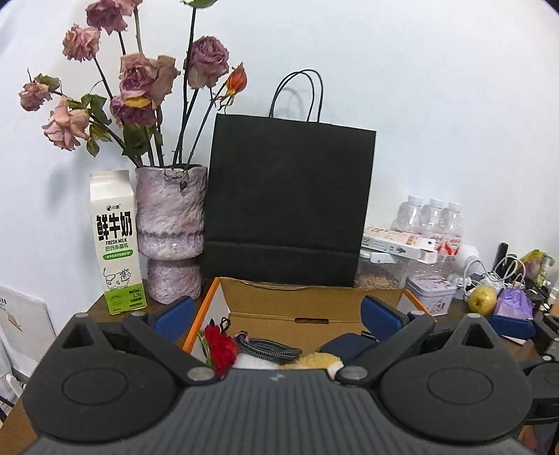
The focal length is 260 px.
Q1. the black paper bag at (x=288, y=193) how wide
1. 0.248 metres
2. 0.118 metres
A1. 1

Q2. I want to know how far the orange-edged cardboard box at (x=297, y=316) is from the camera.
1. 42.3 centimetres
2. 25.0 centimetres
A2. 1

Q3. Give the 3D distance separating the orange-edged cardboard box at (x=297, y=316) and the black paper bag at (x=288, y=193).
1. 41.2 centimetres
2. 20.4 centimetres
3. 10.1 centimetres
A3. 2

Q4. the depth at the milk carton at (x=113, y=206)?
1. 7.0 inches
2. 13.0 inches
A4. 2

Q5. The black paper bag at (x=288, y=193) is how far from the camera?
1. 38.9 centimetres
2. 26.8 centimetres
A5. 1

